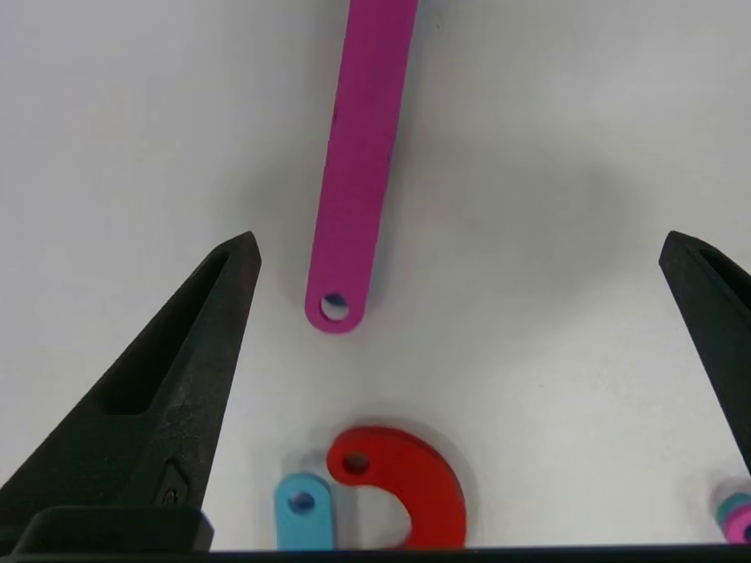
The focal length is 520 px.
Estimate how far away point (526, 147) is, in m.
0.17
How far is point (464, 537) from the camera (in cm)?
18.4
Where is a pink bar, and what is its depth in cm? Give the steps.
Location: (357, 193)
Endpoints: (327, 152), (389, 162)
Apparent span = √((389 - 327)² + (162 - 152)²) = 63 px
Real span ≈ 1.9 cm
Distance = focal length × real span / apparent span = 520 × 1.9 / 63 = 15.7 cm
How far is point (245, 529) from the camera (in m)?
0.20
